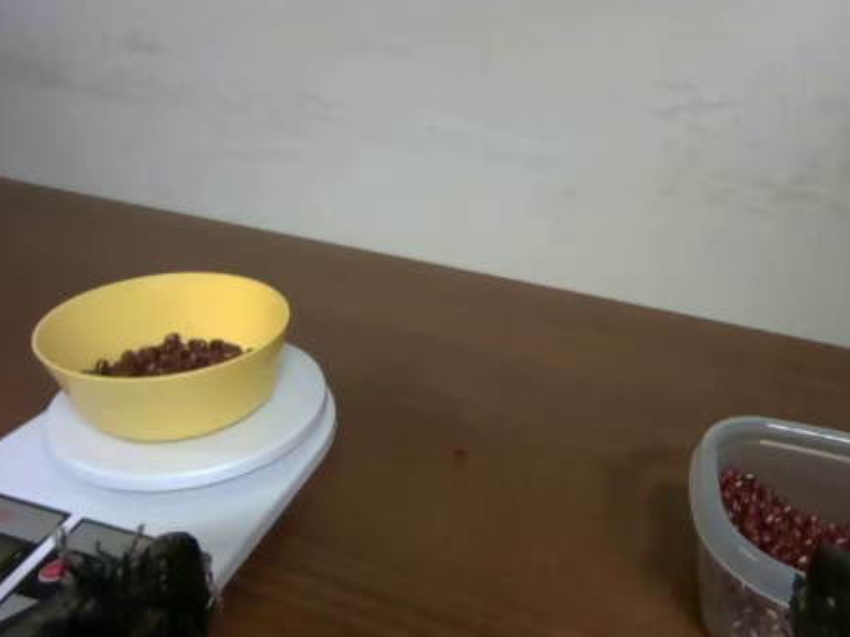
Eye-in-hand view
How far are the gripper fingertips from the scale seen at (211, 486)? No need to be exact. Write numbers in words.
Answer: Twenty-six centimetres.
How far are the gripper fingertips from the bowl seen at (198, 305)? No need to be exact. Write numbers in words.
Answer: Thirty-four centimetres.
